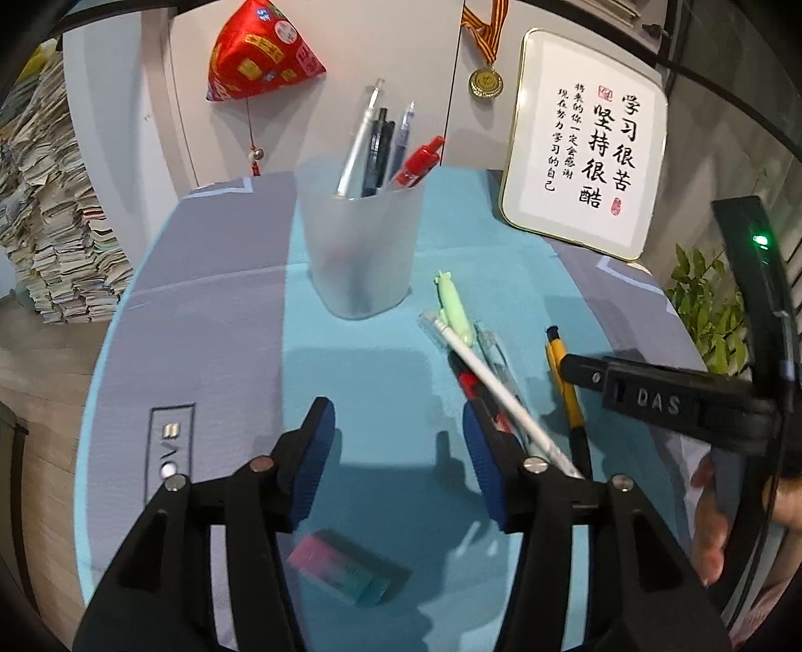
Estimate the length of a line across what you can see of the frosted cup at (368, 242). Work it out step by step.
Actual size ≈ 6.8 cm
Opposite edges: (304, 232), (414, 250)
Size in pixels = √((414 - 304)² + (250 - 232)²) = 111 px
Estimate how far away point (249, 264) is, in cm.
23.4
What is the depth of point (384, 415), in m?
0.17
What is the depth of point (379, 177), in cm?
17.5
